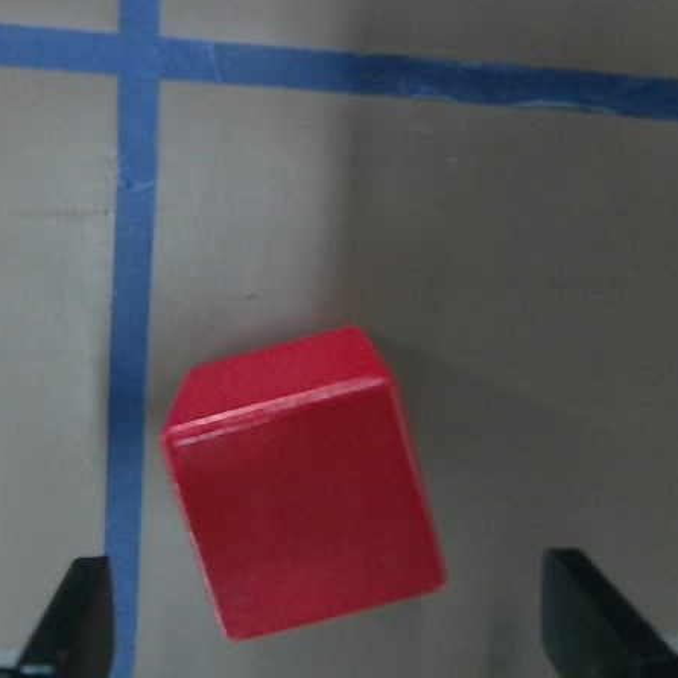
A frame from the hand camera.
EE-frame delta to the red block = left 0.8 centimetres / up 3.4 centimetres / back 1.6 centimetres
